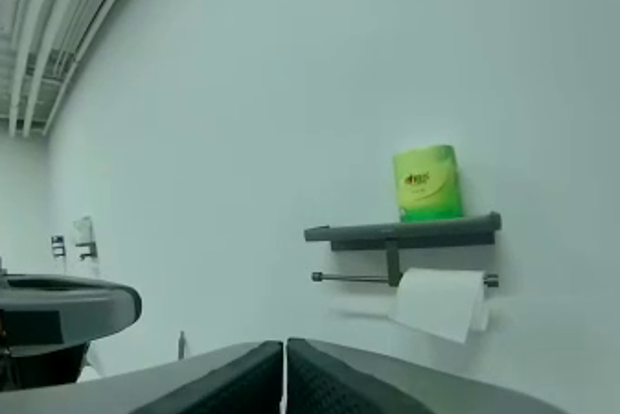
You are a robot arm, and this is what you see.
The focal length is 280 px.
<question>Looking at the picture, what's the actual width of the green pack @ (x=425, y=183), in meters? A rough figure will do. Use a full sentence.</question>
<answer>From the image, the width of the green pack @ (x=425, y=183) is estimated at 0.09 m.</answer>
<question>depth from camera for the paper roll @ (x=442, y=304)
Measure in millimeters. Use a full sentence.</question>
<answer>The distance from the camera to the paper roll @ (x=442, y=304) is 323 mm.</answer>
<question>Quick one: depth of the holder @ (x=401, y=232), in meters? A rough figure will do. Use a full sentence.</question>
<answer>In this image, the depth of the holder @ (x=401, y=232) is roughly 0.36 m.</answer>
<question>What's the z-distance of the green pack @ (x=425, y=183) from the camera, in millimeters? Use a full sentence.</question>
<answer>Seen from the camera, the green pack @ (x=425, y=183) lies at a depth of 348 mm.</answer>
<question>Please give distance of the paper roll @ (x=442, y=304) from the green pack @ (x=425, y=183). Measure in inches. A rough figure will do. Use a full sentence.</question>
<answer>In the real scene, the paper roll @ (x=442, y=304) and the green pack @ (x=425, y=183) are separated by 6 in, point to point.</answer>
